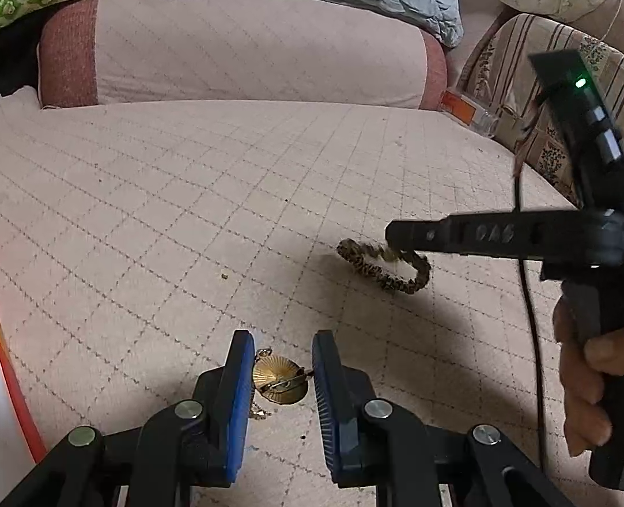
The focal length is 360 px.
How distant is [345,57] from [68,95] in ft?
1.534

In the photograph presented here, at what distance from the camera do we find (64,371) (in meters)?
0.148

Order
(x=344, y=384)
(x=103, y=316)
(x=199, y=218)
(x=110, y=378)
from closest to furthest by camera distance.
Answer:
(x=344, y=384) < (x=110, y=378) < (x=103, y=316) < (x=199, y=218)

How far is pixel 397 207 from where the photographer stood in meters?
0.356

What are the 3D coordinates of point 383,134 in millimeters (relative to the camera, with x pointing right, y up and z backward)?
(109, 177, -503)

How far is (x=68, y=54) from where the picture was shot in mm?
361

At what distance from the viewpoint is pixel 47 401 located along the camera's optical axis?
0.132 meters

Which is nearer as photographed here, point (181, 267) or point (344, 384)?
point (344, 384)

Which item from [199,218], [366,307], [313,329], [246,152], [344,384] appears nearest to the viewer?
[344,384]

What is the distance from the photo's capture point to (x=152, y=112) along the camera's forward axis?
40.5 cm

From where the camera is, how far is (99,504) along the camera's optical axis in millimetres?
51

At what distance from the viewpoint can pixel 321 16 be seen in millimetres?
521

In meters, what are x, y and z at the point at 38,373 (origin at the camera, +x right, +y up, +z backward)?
(-0.146, -0.066, -0.140)

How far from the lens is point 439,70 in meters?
0.679

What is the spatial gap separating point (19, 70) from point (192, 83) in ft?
1.001

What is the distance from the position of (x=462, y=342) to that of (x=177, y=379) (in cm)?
19.4

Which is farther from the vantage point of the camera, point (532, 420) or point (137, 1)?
point (137, 1)

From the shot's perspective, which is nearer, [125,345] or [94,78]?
[125,345]

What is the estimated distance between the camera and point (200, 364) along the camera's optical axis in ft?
0.587

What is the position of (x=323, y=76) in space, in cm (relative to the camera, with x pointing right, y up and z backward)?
(2.5, 30.9, -56.7)

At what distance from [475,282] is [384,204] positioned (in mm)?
120

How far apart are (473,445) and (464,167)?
0.495 meters

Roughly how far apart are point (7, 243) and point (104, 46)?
353 millimetres
